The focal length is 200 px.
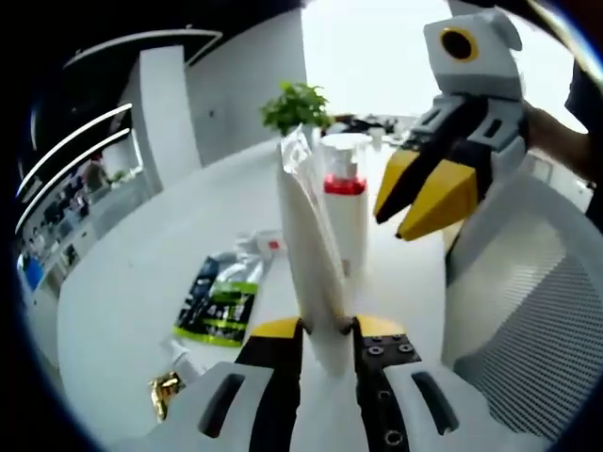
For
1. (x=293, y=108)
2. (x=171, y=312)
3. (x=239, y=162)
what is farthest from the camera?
(x=239, y=162)

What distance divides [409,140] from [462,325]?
20.0cm

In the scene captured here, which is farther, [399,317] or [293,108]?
[293,108]

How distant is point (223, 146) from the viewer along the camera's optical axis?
8.285ft

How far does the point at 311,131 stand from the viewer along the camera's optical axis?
878mm

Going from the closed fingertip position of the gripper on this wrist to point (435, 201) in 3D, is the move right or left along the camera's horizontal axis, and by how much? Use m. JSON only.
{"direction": "right", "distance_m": 0.053}

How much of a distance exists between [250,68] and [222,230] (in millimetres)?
2607

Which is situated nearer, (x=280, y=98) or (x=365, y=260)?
(x=365, y=260)

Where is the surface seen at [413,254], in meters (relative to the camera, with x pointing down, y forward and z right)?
(0.032, 0.265, 0.133)

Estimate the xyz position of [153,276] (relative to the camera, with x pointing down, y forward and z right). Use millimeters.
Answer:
(84, 276, -319)

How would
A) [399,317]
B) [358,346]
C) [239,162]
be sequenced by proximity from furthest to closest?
[239,162] > [399,317] > [358,346]

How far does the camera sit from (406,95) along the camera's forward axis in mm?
1558

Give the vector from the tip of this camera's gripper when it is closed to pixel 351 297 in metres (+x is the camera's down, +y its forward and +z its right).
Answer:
(0.025, 0.098, 0.039)

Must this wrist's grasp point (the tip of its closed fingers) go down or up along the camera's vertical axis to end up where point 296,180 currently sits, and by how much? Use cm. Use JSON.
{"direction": "up", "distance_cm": 6.8}

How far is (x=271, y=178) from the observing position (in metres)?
0.609

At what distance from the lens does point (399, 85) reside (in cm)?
151.8

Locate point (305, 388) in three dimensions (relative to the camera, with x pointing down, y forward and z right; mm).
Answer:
(140, 140, -13)

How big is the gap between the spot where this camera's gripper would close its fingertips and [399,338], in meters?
0.060

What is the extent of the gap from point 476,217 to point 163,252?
56.3 centimetres

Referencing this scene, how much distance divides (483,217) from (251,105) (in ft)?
9.012

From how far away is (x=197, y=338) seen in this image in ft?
0.595

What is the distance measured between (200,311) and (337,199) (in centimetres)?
22.1

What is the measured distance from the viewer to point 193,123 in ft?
7.707

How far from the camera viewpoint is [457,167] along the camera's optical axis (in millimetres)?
75

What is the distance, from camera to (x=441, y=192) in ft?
0.251

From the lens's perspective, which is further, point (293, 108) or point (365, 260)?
point (293, 108)

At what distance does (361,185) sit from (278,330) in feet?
0.432
